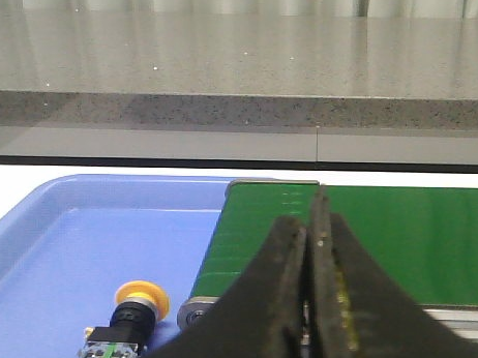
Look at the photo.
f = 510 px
Pretend the robot grabs the button at (121, 330) and brings it to the blue tray at (38, 266). Does the gripper carry it left or right in the frame?
a. right
b. left
b

Toward the button at (121, 330), does the blue tray at (38, 266) need to move up or down in the image?
a. up
b. down
b

